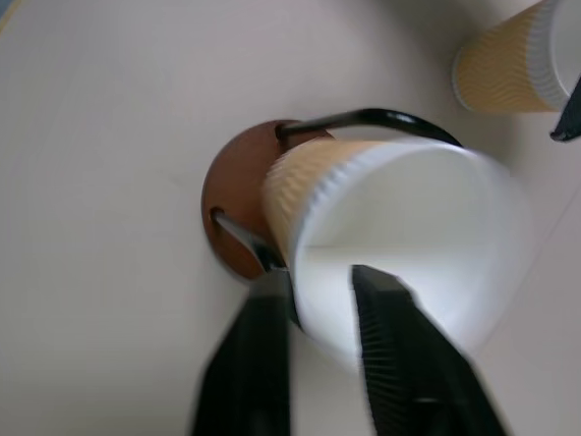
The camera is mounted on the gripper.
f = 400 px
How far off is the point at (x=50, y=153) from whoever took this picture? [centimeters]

Around 21.1 cm.

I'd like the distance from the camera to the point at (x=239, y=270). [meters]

Around 0.257 m.

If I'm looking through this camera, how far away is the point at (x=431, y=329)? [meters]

Around 0.072 m.

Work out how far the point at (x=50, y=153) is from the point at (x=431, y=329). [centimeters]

Around 21.5 cm.

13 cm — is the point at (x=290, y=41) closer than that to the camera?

No.

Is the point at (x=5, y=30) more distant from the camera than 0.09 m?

Yes.

